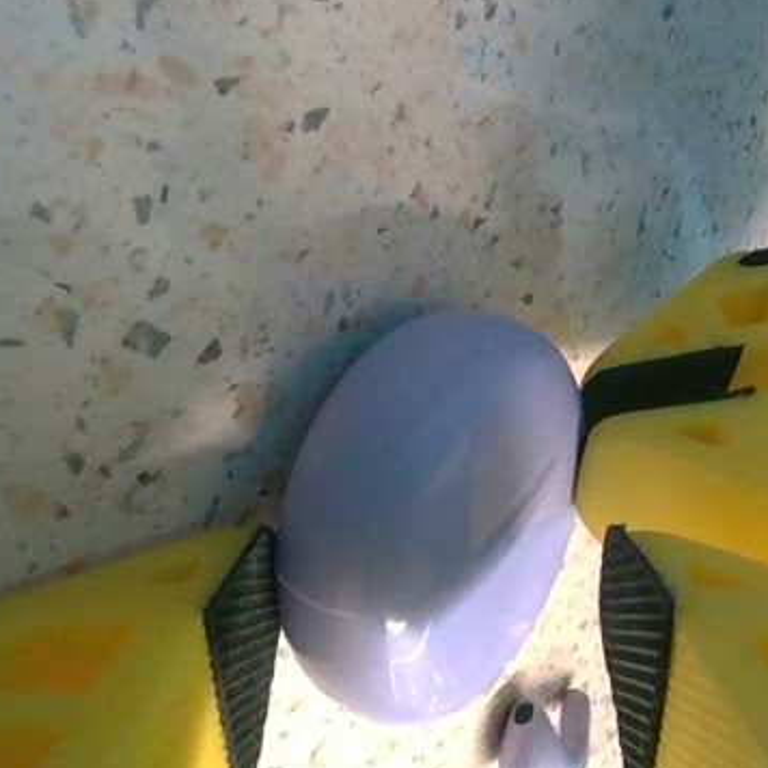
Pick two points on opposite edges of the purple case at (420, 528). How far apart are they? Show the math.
Real size ≈ 4.7 cm
Edges: (347, 706), (508, 320)
Size in pixels = √((508 − 347)² + (706 − 320)²) = 418 px
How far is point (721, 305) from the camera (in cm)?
12.7
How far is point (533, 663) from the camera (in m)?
0.162
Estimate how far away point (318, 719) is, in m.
0.115
